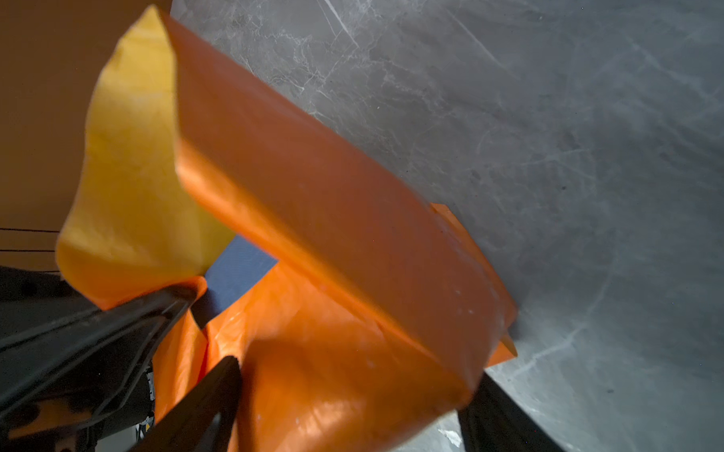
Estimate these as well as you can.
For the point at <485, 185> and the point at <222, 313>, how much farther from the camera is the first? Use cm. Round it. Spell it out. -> seven centimetres
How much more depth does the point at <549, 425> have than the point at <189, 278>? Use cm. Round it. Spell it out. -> four centimetres
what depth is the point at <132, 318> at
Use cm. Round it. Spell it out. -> ten centimetres
